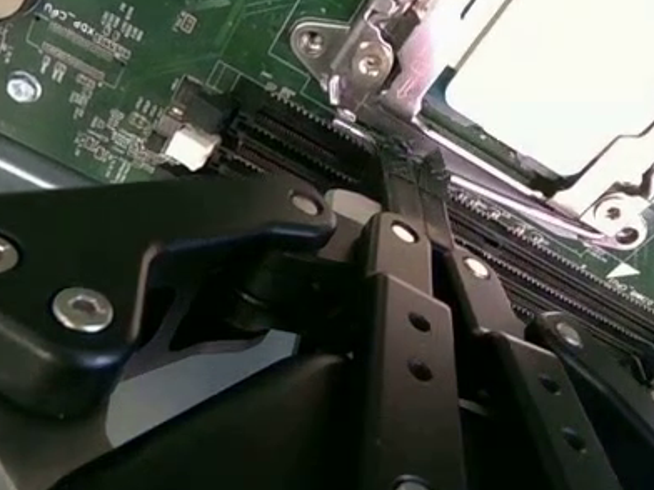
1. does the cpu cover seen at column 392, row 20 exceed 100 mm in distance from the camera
yes
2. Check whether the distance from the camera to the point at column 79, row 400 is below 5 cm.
no
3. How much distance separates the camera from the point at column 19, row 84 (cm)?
roughly 15.6 cm
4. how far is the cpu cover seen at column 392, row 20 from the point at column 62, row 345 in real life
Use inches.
roughly 3.8 in
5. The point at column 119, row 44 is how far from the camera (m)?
roughly 0.149 m
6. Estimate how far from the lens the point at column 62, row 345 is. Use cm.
roughly 6.8 cm
